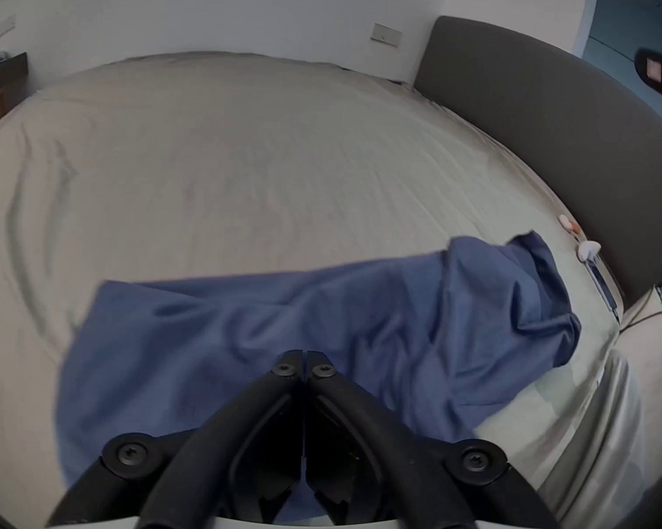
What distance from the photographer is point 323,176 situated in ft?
0.976

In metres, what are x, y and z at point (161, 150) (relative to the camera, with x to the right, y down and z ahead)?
(-0.220, -0.147, 0.253)

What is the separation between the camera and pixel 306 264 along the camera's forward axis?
0.682 feet

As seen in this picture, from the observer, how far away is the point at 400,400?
0.490 feet

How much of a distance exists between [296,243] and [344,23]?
52.17 inches

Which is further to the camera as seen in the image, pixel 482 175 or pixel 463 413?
pixel 482 175

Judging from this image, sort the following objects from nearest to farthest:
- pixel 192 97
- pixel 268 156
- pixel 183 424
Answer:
pixel 183 424
pixel 268 156
pixel 192 97

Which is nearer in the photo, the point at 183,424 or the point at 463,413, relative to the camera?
the point at 183,424

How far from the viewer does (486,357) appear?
182mm

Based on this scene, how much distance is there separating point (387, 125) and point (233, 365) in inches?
21.72

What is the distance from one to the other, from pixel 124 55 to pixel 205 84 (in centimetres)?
85.9

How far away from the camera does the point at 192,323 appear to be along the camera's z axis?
0.141 m

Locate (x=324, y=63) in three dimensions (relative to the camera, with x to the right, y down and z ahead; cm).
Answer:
(-0.9, -101.5, 99.7)

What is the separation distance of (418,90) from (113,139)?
146.5 centimetres

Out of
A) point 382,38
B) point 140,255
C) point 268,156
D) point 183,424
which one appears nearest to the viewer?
point 183,424

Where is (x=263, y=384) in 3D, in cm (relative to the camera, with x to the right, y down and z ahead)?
(-2.2, 4.2, 7.9)

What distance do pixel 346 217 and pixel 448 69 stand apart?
1.258 metres

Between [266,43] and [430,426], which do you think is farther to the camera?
[266,43]

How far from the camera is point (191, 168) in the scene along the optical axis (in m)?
0.245

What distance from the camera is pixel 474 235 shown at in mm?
312

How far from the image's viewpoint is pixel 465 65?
31.76 inches

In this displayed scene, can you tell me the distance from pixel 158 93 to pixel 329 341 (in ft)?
2.047

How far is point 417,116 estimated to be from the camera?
0.663 m
